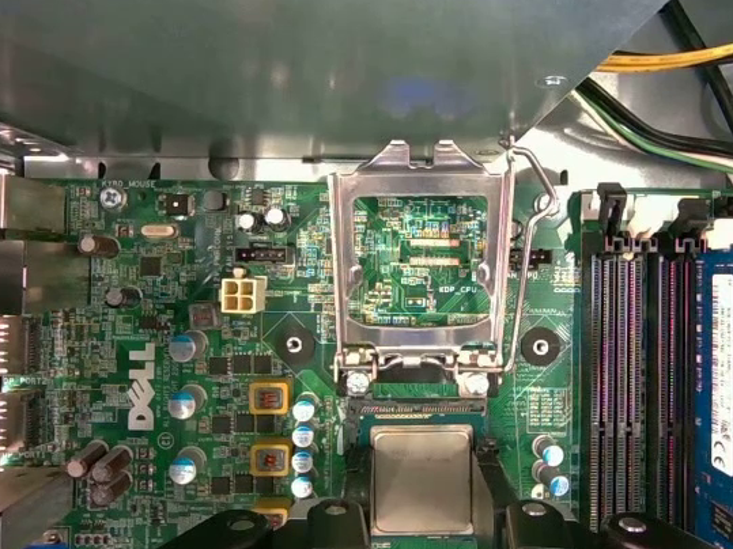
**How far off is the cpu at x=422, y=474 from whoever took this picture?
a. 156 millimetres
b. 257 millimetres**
a

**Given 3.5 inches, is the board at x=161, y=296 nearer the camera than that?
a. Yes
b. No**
b

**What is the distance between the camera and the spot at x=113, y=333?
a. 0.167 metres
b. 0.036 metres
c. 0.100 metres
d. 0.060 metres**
a

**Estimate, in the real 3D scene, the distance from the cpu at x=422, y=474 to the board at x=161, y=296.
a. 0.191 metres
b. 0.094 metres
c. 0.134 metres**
b

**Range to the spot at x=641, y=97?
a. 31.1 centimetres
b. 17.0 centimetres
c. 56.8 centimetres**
b

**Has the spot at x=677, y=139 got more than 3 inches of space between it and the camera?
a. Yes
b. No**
a

